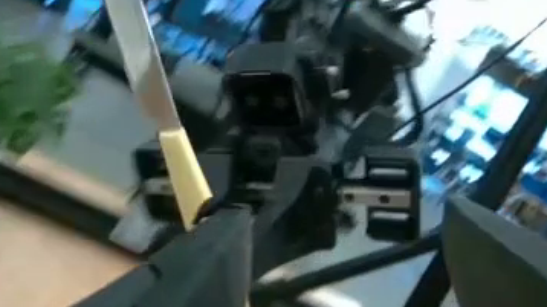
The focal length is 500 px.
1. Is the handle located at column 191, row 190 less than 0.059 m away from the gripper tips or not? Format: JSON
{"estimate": false}
